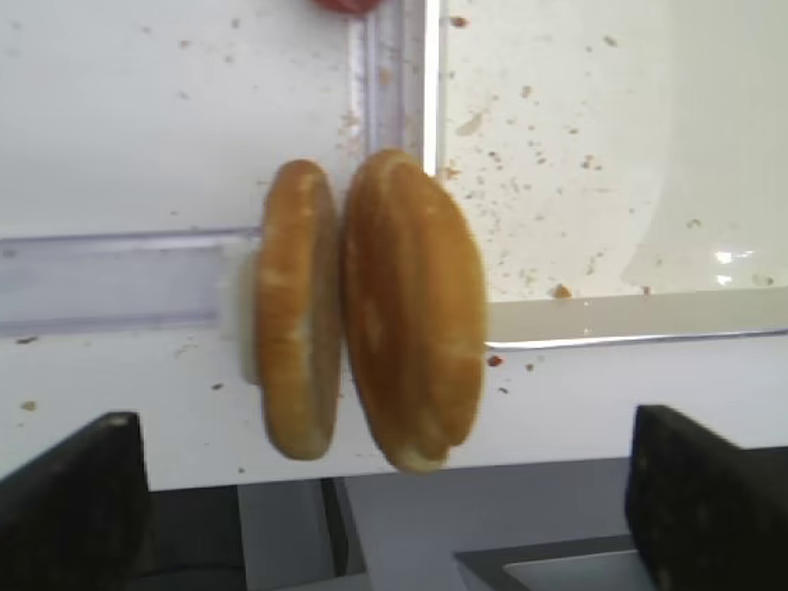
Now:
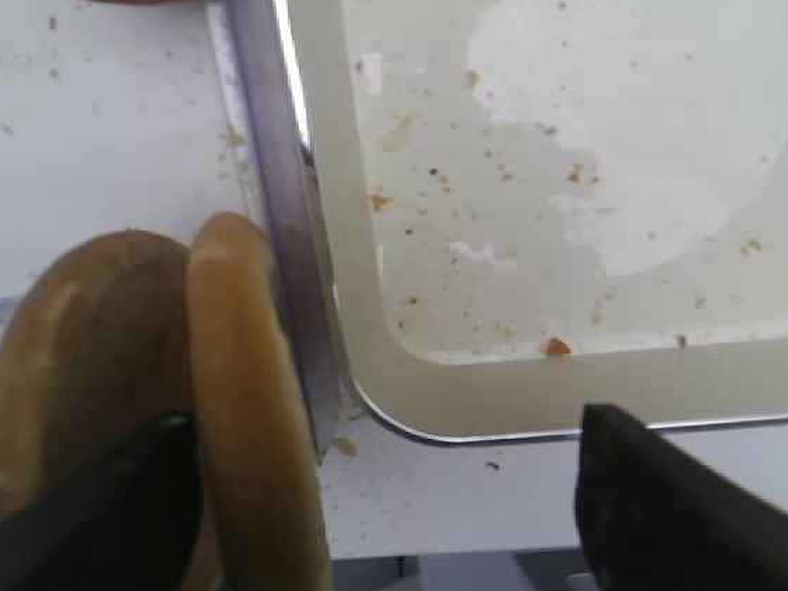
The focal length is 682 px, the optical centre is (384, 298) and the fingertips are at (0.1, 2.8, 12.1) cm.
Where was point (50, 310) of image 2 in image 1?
[302, 185]
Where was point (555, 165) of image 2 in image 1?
[574, 155]
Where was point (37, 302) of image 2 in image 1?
[289, 182]
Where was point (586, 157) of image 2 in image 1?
[595, 151]
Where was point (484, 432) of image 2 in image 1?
[519, 341]
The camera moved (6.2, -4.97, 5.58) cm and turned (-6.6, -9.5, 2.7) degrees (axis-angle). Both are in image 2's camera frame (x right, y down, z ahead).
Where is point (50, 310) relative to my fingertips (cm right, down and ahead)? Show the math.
Same point in image 1: (302, 185)
Lens distortion: small
Without the rotation = (302, 185) rotated by (6.6, 9.5, -2.7) degrees = (408, 105)
Parallax in x = 408 - 50 = 358 px
Pixels from centre = 408 - 384 = 24 px
Depth = (focal length × move right - pixels from centre × move ahead) / parallax = (682 × 6.2 - 24 × 5.58) / 358 = (4228.4 - 133.92) / 358 = 4094.48 / 358 = 11.4 cm
Right of the camera = (x - centre x) × depth / focal length = (50 - 384) × 11.4 / 682 = -5.6 cm
Down from the camera = (y - centre y) × depth / focal length = (310 - 298) × 11.4 / 682 = 0.2 cm
Offset = (right, down, depth) - fingertips = (-5.6, 0.2, 11.4) - (0.1, 2.8, 12.1) = (-5.7, -2.6, -0.7) cm
Would the fingertips close on that exact spot? no
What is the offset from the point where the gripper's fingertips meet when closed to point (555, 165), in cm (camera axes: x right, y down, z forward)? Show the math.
Same point in image 1: (574, 155)
Lens distortion: small
Without the rotation = (574, 155) rotated by (6.6, 9.5, -2.7) degrees = (702, 46)
Parallax in x = 702 - 555 = 147 px
Pixels from centre = 702 - 384 = 318 px
Depth = (focal length × move right - pixels from centre × move ahead) / parallax = (682 × 6.2 - 318 × 5.58) / 147 = (4228.4 - 1774.44) / 147 = 2453.96 / 147 = 16.7 cm
Right of the camera = (x - centre x) × depth / focal length = (555 - 384) × 16.7 / 682 = 4.2 cm
Down from the camera = (y - centre y) × depth / focal length = (165 - 298) × 16.7 / 682 = -3.3 cm
Offset = (right, down, depth) - fingertips = (4.2, -3.3, 16.7) - (0.1, 2.8, 12.1) = (4.1, -6.1, 4.6) cm
Would the fingertips close on that exact spot? no
